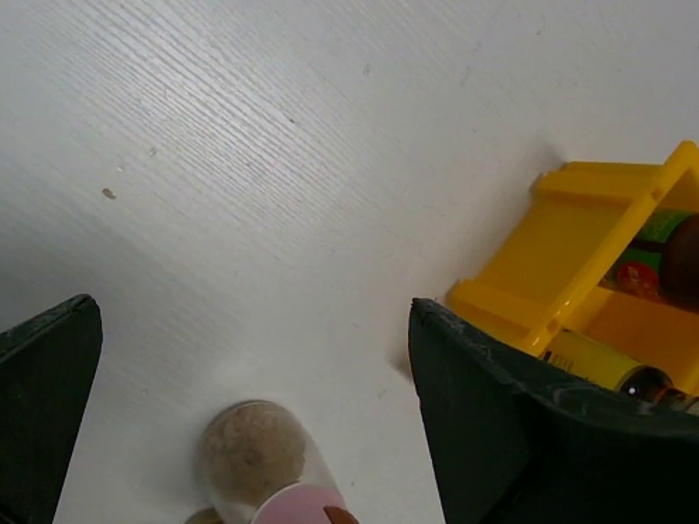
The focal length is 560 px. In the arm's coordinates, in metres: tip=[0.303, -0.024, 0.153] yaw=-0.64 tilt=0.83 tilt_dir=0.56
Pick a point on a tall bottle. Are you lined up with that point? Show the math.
Tall bottle: pixel (675, 263)
Going straight down, the gripper lands at: (160, 246)
Gap right in the image: about 0.236 m
Gap up in the image: about -0.007 m
Image right, in the arm's axes = (cos(yaw), sin(yaw)) = (cos(-0.64), sin(-0.64)) = (0.802, -0.597)
Image up, in the arm's axes = (-sin(yaw), cos(yaw)) = (0.597, 0.802)
Move = gap right * image right + gap up * image up = 0.236 * (0.802, -0.597) + (-0.007) * (0.597, 0.802) = (0.185, -0.147) m
Target = tip + move = (0.303, -0.024) + (0.185, -0.147) = (0.488, -0.171) m
Distance to move = sqrt(0.185^2 + (-0.147)^2) = 0.236 m
Lined up (within 0.02 m)? 0.236 >= 0.02, so no
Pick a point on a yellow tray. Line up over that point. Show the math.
Yellow tray: pixel (538, 290)
Going straight down, the gripper lands at: (160, 246)
Gap right in the image: about 0.188 m
Gap up in the image: about -0.025 m
Image right, in the arm's axes = (cos(yaw), sin(yaw)) = (cos(-0.64), sin(-0.64)) = (0.802, -0.597)
Image up, in the arm's axes = (-sin(yaw), cos(yaw)) = (0.597, 0.802)
Move = gap right * image right + gap up * image up = 0.188 * (0.802, -0.597) + (-0.025) * (0.597, 0.802) = (0.136, -0.132) m
Target = tip + move = (0.303, -0.024) + (0.136, -0.132) = (0.439, -0.156) m
Distance to move = sqrt(0.136^2 + (-0.132)^2) = 0.190 m
Lined up before the move (within 0.02 m)? 0.190 >= 0.02, so no
